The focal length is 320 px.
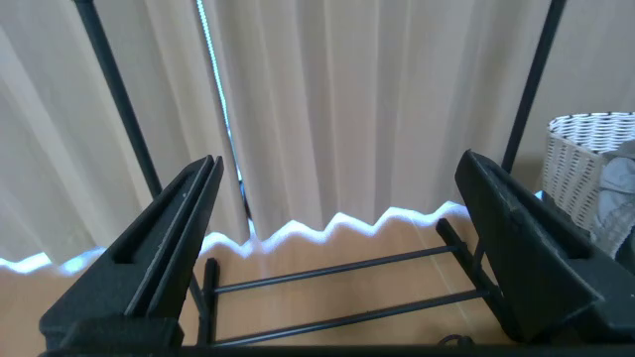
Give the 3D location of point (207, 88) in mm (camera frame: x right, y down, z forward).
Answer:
(-243, -206, 762)

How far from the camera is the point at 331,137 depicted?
36.14 inches

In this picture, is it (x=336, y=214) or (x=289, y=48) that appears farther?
(x=336, y=214)

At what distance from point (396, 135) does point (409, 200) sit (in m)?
0.25

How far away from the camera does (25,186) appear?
0.89 metres

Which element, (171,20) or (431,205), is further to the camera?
(431,205)

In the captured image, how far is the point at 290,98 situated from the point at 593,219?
0.66 m

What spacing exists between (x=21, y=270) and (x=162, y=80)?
83.4 centimetres

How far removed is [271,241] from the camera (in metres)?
1.06

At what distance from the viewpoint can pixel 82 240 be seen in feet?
3.43

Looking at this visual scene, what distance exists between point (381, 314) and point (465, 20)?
74.5 cm

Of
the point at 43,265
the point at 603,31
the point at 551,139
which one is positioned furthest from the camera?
the point at 43,265

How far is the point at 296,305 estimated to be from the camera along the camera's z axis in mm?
874

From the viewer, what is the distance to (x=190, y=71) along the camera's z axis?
2.481 ft

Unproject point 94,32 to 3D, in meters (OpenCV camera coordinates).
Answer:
(-0.295, -0.197, 0.442)

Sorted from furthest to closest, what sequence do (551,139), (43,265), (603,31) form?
1. (43,265)
2. (603,31)
3. (551,139)

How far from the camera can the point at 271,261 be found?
101.0cm

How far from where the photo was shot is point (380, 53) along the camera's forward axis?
759 mm

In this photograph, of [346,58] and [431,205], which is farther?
[431,205]

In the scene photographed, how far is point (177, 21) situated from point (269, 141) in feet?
1.18

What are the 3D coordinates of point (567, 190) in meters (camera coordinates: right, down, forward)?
(0.507, 0.029, 0.635)

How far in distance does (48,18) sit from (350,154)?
0.76 meters

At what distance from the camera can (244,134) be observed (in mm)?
848
